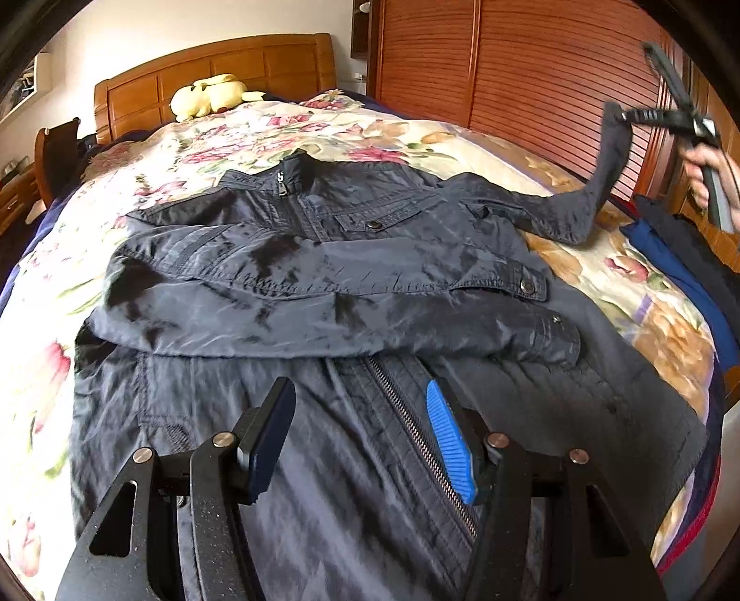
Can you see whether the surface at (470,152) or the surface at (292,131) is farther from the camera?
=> The surface at (292,131)
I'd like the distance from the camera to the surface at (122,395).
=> 15.0 cm
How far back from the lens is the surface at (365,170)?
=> 44.3 cm
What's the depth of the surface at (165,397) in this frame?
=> 15.4 cm
